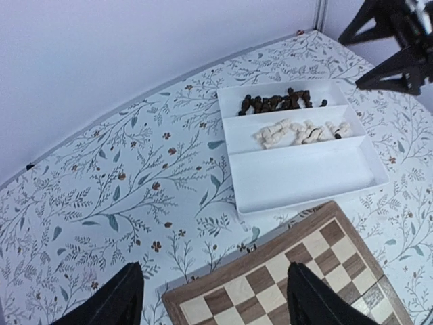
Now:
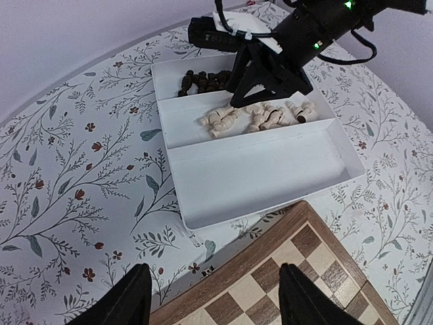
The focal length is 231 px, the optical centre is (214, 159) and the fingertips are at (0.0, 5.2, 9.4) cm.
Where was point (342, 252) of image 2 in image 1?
[362, 246]
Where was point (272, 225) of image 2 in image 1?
[305, 218]
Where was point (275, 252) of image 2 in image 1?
[306, 239]
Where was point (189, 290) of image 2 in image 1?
[234, 261]
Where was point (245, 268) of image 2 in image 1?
[280, 248]
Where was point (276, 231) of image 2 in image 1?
[308, 222]
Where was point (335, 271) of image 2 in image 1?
[355, 261]
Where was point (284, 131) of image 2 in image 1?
[322, 145]
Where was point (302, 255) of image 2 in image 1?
[327, 244]
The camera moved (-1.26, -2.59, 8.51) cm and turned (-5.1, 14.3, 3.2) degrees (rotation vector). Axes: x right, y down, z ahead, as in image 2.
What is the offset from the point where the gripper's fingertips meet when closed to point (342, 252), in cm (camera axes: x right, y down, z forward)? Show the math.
Same point in image 1: (362, 246)
Lens distortion: too large to triangulate
Estimated depth ≈ 24.1 cm
Right of the camera ≈ 15.8 cm
Down from the camera ≈ 11.5 cm
From the fingertips = (right, down, depth) − fingertips = (15.8, 11.5, 24.1) − (0.0, 5.2, 9.4) = (15.8, 6.3, 14.7) cm
Between the fingers? no
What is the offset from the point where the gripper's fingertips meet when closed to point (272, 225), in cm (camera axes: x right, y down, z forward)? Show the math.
Same point in image 1: (305, 218)
Lens distortion: significant, but it mostly cancels in the depth
Without the rotation = (305, 218) rotated by (5.1, -14.3, -3.2) degrees = (245, 190)
Disparity in y = 190 − 225 = -35 px
Pixels from centre = 190 − 159 = 31 px
Depth = (focal length × move down − pixels from centre × move ahead) ÷ disparity = (231 × (-2.59) − 31 × 8.51) ÷ (-35) = (-598.29 − 263.81) ÷ (-35) = -862.1 ÷ (-35) = 24.6 cm
Right of the camera ≈ 6.5 cm
Down from the camera ≈ 7.4 cm
From the fingertips = (right, down, depth) − fingertips = (6.5, 7.4, 24.6) − (0.0, 5.2, 9.4) = (6.5, 2.2, 15.2) cm
Between the fingers? no
